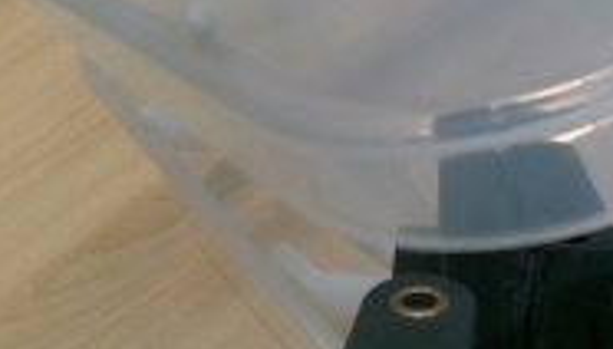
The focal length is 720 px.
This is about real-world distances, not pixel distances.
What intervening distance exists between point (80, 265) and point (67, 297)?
0.013 m

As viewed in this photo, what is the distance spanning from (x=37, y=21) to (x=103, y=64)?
0.049 meters

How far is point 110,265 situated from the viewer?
272mm

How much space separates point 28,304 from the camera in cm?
26.7

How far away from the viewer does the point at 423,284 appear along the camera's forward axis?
0.077m

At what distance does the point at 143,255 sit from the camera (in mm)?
273

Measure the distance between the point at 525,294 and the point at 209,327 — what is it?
7.49 inches

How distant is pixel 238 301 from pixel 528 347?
189mm

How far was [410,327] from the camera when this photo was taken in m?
0.070

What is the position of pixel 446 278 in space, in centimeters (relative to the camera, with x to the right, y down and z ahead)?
(1.5, 1.1, 7.7)

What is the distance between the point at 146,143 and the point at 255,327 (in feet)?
0.295

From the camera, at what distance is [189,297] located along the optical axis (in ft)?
0.862

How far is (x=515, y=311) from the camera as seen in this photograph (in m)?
0.079

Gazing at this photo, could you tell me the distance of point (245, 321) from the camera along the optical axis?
10.09 inches

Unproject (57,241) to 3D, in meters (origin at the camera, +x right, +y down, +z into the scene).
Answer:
(-0.089, 0.024, 0.279)

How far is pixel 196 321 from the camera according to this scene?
25.8cm

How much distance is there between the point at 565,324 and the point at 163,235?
0.216m

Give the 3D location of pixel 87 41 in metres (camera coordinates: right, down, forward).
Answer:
(-0.090, -0.056, 0.315)
